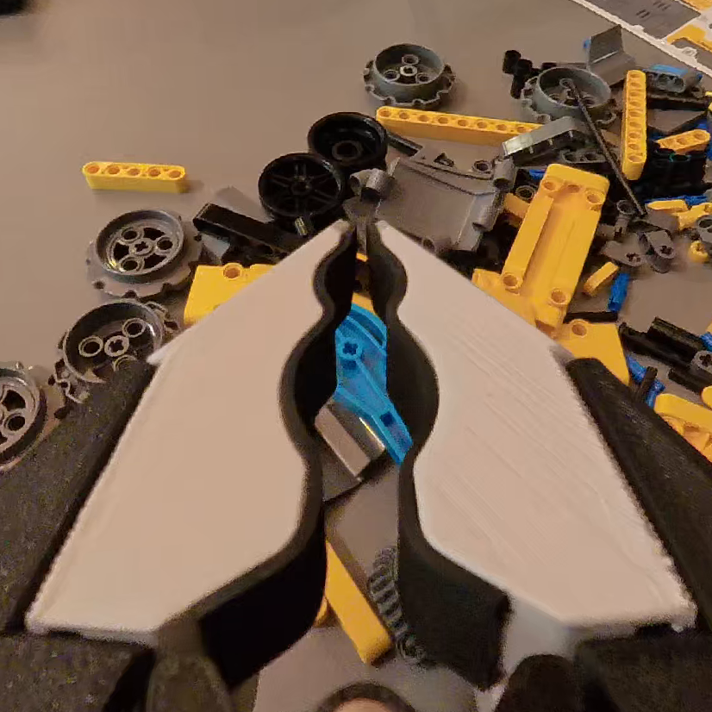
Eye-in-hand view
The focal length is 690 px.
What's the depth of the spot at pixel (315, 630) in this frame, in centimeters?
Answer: 18.5 centimeters
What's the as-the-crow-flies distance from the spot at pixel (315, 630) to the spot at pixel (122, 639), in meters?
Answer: 0.127 meters
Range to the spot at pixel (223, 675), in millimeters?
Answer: 74 millimeters
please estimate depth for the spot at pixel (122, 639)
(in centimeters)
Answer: 6.6 centimeters
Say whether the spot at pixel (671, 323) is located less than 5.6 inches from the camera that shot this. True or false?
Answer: false
